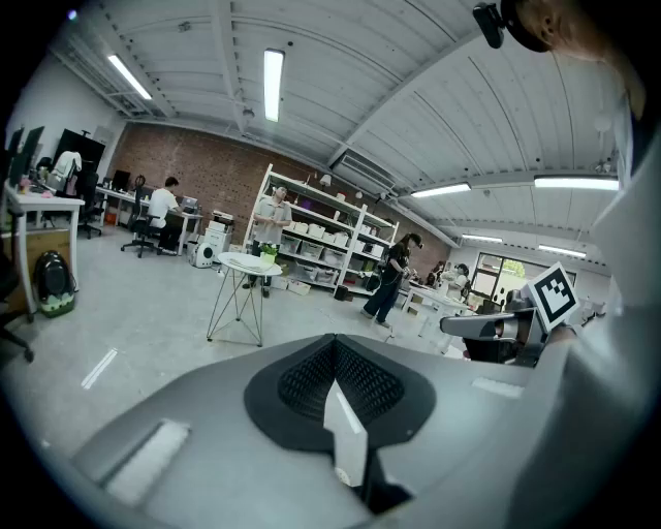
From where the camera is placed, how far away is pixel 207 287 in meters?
1.624

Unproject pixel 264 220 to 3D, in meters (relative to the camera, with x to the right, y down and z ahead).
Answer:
(-0.934, -0.529, 1.989)

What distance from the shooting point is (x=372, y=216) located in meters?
3.211

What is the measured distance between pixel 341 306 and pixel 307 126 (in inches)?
120.36

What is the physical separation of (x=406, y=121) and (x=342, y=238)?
221.0 centimetres

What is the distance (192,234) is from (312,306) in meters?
2.761

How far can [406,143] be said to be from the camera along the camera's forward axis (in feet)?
6.503

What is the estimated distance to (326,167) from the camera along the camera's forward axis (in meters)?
3.192

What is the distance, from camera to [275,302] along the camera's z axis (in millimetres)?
2012

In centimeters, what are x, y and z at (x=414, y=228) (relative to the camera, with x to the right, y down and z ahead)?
(253.9, -96.0, 453.0)

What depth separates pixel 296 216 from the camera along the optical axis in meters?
3.236

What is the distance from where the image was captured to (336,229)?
3.538 meters

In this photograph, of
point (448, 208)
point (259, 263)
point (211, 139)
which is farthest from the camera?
point (448, 208)

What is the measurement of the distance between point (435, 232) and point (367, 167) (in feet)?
11.259

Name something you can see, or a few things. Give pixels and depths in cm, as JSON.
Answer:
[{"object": "table", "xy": [247, 262], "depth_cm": 100.9}]

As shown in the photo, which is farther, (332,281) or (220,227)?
(332,281)

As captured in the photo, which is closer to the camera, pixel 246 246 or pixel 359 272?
pixel 246 246

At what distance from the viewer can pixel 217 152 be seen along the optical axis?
2411 millimetres
